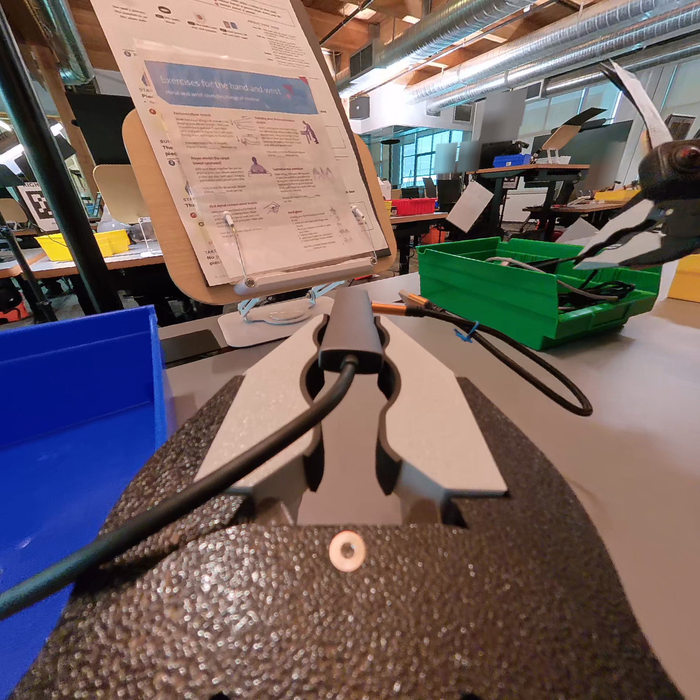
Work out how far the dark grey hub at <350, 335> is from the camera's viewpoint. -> ~110 millimetres
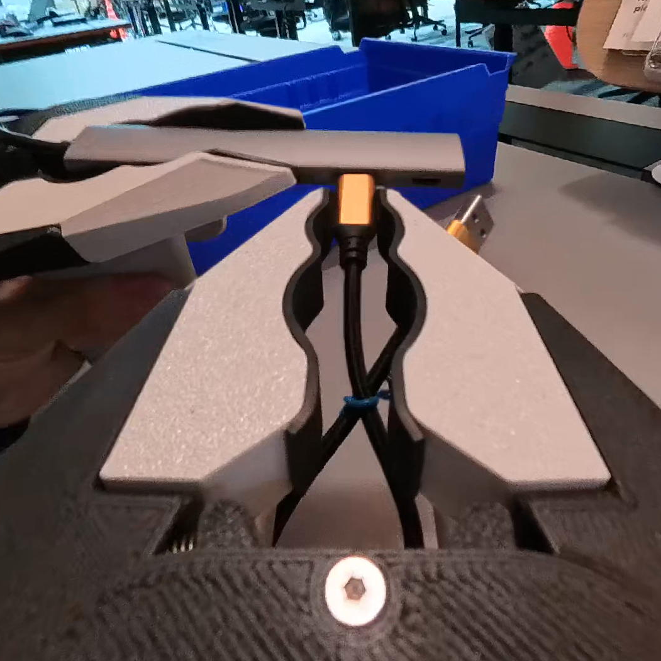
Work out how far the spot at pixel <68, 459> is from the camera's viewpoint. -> ~71 millimetres
